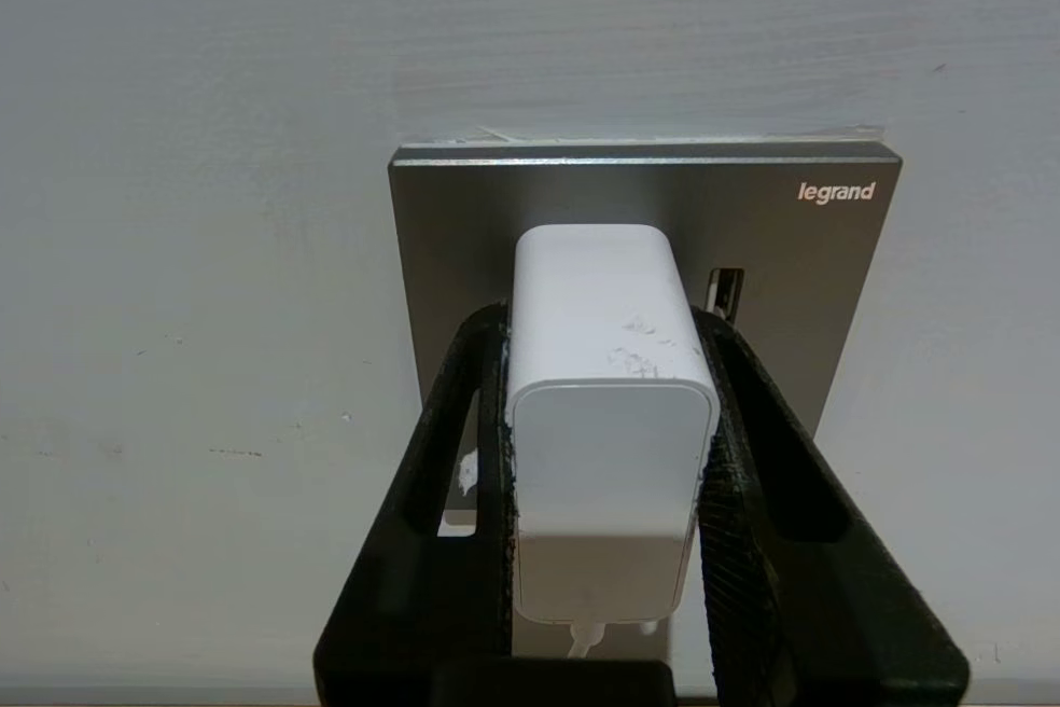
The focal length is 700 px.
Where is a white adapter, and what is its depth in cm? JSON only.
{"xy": [609, 378], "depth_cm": 9.5}
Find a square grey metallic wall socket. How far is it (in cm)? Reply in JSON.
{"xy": [767, 209], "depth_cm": 13.2}
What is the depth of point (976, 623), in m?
0.229
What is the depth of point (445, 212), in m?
0.133
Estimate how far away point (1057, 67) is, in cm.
13.0
